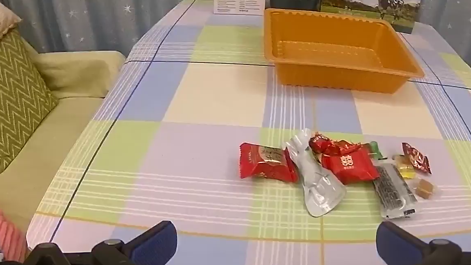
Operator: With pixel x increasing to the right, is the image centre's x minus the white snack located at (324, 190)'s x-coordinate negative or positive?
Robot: Negative
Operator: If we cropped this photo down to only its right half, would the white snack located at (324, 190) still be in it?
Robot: Yes
